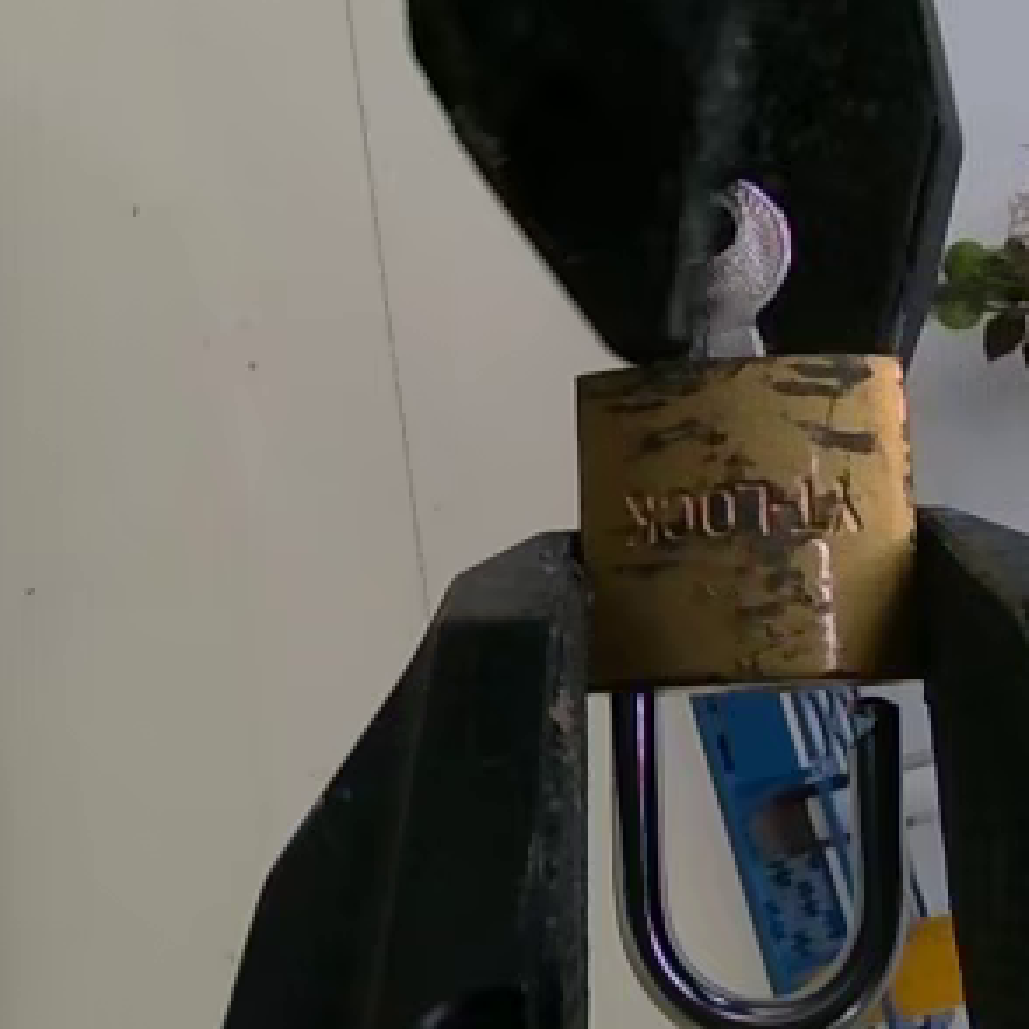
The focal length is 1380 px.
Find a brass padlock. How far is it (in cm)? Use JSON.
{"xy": [743, 519], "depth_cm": 9.7}
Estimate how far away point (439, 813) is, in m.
0.068
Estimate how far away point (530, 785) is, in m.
0.069
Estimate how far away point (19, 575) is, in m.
0.233
